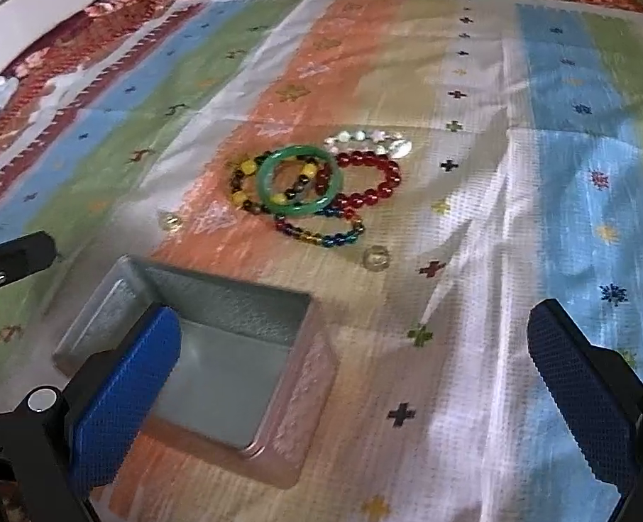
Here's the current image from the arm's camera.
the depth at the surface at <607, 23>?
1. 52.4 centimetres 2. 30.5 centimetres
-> 1
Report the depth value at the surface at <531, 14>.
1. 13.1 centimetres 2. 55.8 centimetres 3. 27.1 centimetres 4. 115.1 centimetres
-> 2
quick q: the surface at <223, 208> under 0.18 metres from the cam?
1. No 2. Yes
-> 1
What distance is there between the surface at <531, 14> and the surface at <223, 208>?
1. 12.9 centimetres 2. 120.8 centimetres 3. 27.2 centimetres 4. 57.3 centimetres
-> 4
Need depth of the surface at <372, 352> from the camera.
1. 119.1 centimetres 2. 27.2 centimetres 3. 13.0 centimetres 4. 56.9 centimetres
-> 2
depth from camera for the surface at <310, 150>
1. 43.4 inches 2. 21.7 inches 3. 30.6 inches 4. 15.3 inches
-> 4
